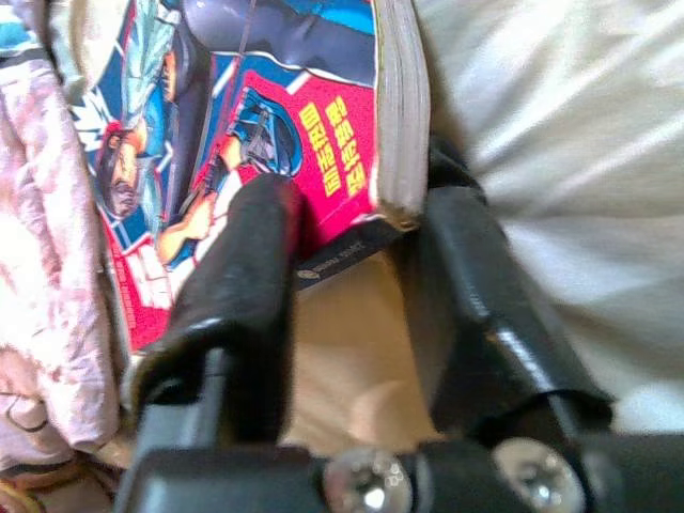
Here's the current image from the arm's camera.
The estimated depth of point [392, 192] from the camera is 7.5 centimeters.
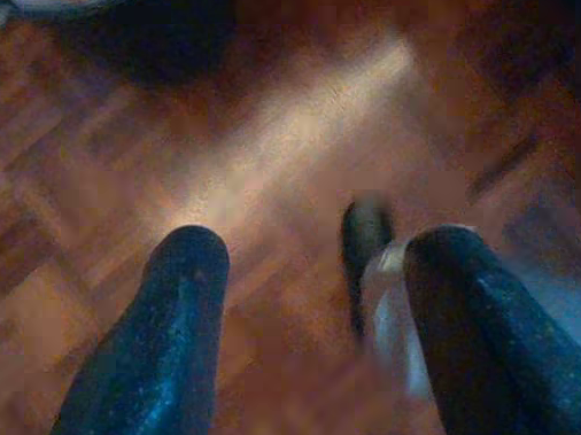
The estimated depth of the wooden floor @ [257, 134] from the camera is 66.1 centimeters.
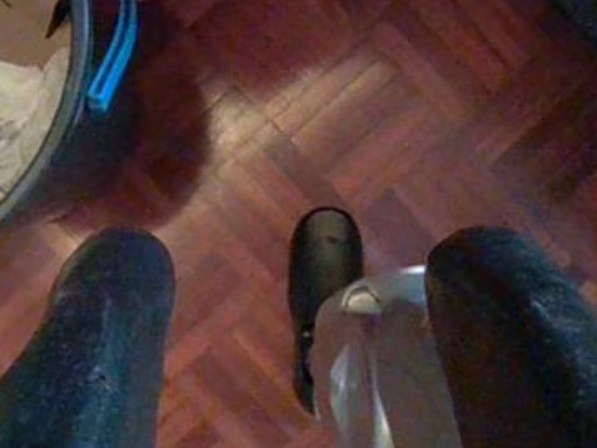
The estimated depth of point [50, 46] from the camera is 50.3 centimeters.
